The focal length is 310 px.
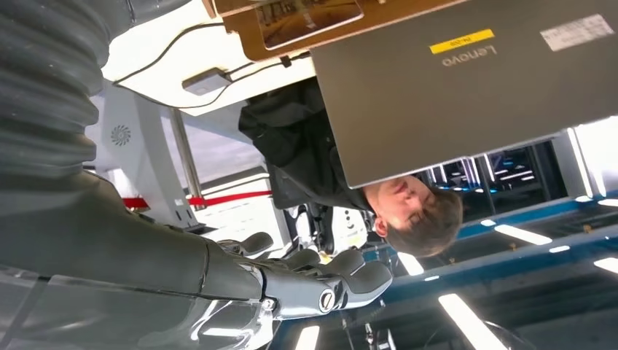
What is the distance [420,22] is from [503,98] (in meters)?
0.143

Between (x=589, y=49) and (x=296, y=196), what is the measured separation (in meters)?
0.916

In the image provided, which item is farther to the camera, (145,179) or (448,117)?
(145,179)

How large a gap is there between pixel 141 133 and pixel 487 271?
439.9cm

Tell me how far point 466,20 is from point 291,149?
0.611 meters

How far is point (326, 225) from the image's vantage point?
2.225m

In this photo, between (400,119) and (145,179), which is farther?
(145,179)

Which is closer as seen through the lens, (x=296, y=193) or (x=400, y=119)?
(x=400, y=119)

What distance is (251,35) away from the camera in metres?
0.208

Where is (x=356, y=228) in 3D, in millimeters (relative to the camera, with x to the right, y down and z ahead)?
(338, 343, 2182)

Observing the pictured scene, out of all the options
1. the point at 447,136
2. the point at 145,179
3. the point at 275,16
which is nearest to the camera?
the point at 275,16

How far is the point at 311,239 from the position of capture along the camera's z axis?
7.162ft

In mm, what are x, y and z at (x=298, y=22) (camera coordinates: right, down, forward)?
(-5, -87, 173)

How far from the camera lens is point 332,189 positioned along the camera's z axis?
938 millimetres

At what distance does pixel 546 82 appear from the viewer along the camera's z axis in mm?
339

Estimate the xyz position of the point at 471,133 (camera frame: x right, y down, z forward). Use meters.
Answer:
(0.178, -0.049, 0.339)

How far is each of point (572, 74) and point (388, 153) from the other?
0.213 metres

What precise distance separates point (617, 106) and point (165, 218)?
145.2 centimetres

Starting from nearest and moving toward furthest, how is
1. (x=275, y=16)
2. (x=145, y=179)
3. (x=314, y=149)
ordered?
(x=275, y=16), (x=314, y=149), (x=145, y=179)

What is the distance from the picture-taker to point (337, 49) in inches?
16.36

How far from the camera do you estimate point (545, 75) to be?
1.117 feet

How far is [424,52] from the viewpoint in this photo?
0.383 meters

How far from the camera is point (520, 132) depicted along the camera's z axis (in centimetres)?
32.8
